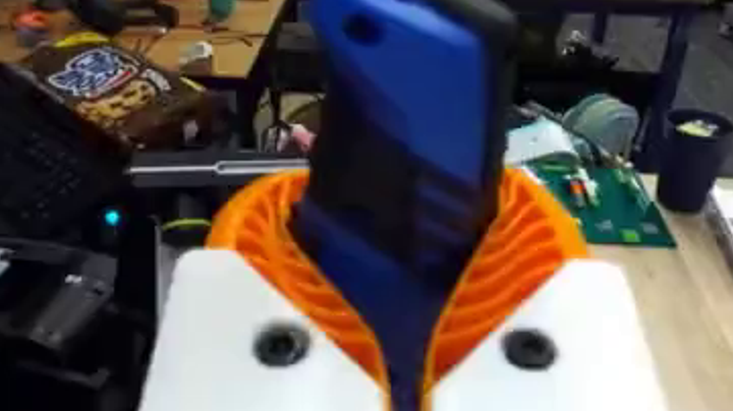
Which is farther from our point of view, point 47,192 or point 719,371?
point 47,192

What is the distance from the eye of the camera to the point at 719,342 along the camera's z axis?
0.661 m

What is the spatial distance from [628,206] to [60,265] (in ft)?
2.125

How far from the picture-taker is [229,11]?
67.52 inches

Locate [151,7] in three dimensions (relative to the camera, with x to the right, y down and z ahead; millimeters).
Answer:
(-494, -459, 1697)

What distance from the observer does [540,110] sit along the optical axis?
3.717 feet

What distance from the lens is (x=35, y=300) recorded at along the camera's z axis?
37.3 cm

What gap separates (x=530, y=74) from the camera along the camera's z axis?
2.314 m

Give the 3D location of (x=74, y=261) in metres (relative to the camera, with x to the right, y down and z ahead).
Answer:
(-0.153, 0.029, 0.398)

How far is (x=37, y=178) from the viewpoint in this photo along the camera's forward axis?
2.851 ft

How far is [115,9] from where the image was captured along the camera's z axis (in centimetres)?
157.7

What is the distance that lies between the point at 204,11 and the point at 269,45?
220 millimetres

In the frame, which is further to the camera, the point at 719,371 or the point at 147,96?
the point at 147,96

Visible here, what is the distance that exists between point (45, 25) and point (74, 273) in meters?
1.356

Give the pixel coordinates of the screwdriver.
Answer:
(406, 143)

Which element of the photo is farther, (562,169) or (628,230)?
(562,169)

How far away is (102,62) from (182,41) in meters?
0.569

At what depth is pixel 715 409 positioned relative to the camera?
595 millimetres
